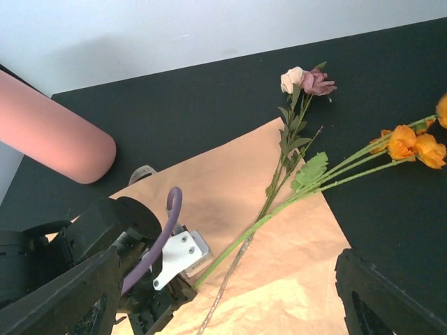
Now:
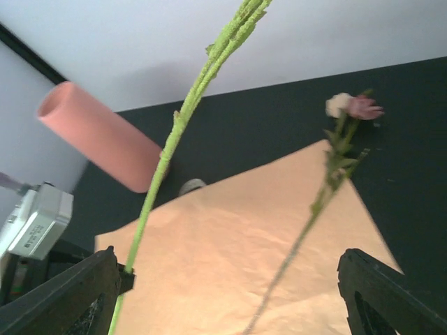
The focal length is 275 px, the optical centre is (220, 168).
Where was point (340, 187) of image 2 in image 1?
[295, 168]
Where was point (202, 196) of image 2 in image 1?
[153, 184]
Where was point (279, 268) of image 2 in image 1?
[236, 256]
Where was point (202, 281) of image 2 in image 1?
hidden
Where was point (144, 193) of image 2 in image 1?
[91, 184]
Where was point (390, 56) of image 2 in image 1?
[342, 26]
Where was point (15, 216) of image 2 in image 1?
out of view
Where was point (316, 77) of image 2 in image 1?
[269, 50]
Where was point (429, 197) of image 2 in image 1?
[381, 174]
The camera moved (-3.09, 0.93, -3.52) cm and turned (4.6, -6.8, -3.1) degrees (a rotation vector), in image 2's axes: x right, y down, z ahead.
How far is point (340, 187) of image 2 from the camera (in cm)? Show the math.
Same point in image 1: (295, 168)
Lens distortion: small
Corrected for the turn = (295, 168) rotated by (-4.6, 6.8, 3.1) degrees = (331, 196)
Shift in x = 331 - 340 = -9 px, too small to triangulate
Depth: about 45.0 cm
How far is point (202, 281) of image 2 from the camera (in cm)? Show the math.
Same point in image 1: hidden, so can't triangulate
Depth: about 46.9 cm
